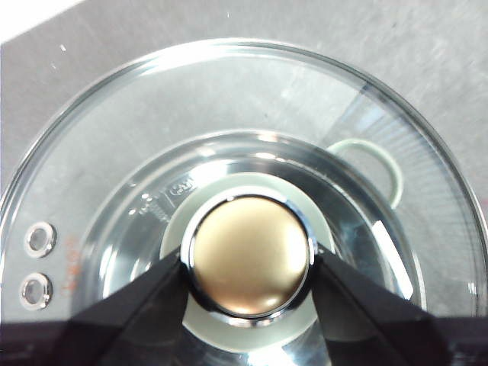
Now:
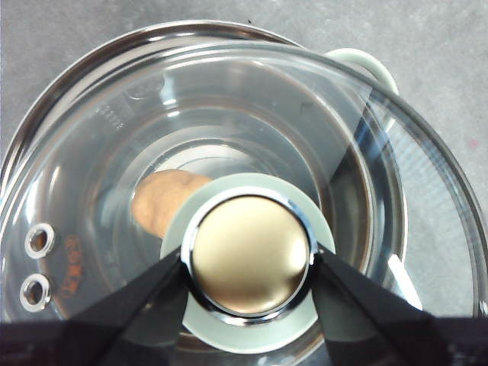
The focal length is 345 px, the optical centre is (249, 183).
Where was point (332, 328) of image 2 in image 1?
on the gripper
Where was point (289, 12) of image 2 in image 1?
[298, 105]
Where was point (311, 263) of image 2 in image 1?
moved
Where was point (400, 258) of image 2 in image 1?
hidden
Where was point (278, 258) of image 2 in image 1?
moved
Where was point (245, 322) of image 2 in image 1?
moved
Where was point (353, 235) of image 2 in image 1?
hidden
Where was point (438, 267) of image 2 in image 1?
hidden
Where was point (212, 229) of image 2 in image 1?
moved
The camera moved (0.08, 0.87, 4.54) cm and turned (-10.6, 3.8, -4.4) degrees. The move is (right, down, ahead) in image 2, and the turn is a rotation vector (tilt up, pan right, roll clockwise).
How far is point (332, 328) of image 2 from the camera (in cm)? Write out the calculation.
In image 1: it moves with the camera, so can't triangulate
Depth ≈ 10.3 cm
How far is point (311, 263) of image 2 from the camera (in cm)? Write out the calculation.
In image 1: it moved, so can't triangulate
Depth ≈ 11.6 cm
